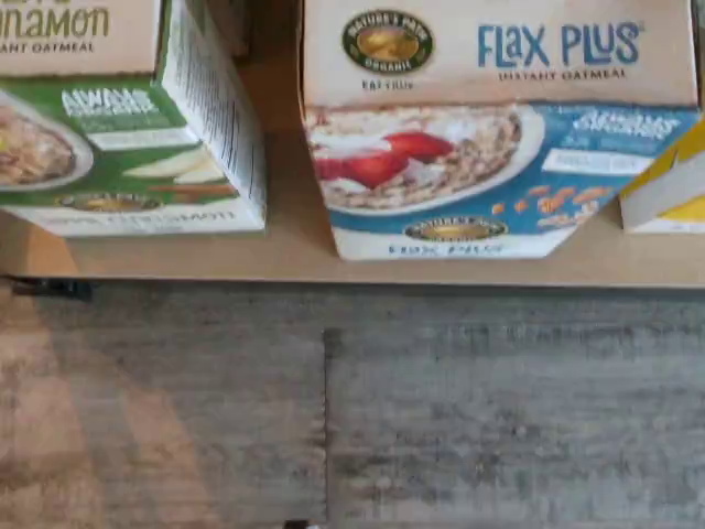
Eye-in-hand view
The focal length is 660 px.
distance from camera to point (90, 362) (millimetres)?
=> 484 millimetres
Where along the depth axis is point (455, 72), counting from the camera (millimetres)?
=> 212 millimetres
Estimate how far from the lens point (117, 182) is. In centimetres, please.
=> 29.5 centimetres
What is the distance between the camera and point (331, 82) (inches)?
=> 8.2 inches
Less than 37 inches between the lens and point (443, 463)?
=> yes
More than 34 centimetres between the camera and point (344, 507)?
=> yes
